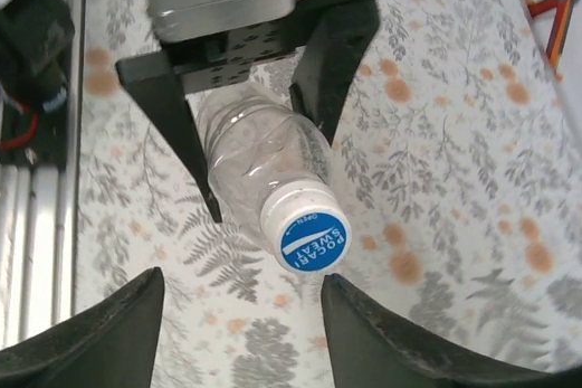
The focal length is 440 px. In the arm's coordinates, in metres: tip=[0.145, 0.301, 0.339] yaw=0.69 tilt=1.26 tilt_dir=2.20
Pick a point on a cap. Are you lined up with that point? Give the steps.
Cap: at (305, 226)
Spot straight below the gripper: (184, 361)
Offset right in the image ≈ 0.020 m
Offset up in the image ≈ 0.018 m
Image right, in the arm's axes = (cos(yaw), sin(yaw)) = (cos(0.69), sin(0.69)) = (0.771, 0.637)
Image up, in the arm's axes = (-sin(yaw), cos(yaw)) = (-0.637, 0.771)
Move = offset right · image right + offset up · image up = 0.020 · (0.771, 0.637) + 0.018 · (-0.637, 0.771) = (0.004, 0.027) m
Goal = tip + move = (0.145, 0.301) + (0.004, 0.027) = (0.149, 0.328) m
Distance to move = √(0.004² + 0.027²) = 0.027 m
Lined up (within 0.02 m)? 0.027 ≥ 0.02, so no
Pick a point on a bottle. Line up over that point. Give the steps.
Bottle: at (268, 153)
Spot straight below the gripper: (184, 361)
Offset right in the image ≈ 0.013 m
Offset up in the image ≈ 0.059 m
Image right, in the arm's axes = (cos(yaw), sin(yaw)) = (cos(0.69), sin(0.69)) = (0.771, 0.637)
Image up, in the arm's axes = (-sin(yaw), cos(yaw)) = (-0.637, 0.771)
Move = offset right · image right + offset up · image up = 0.013 · (0.771, 0.637) + 0.059 · (-0.637, 0.771) = (-0.028, 0.054) m
Goal = tip + move = (0.145, 0.301) + (-0.028, 0.054) = (0.117, 0.355) m
Distance to move = √((-0.028)² + 0.054²) = 0.061 m
Lined up before the move (within 0.02 m)? 0.061 ≥ 0.02, so no
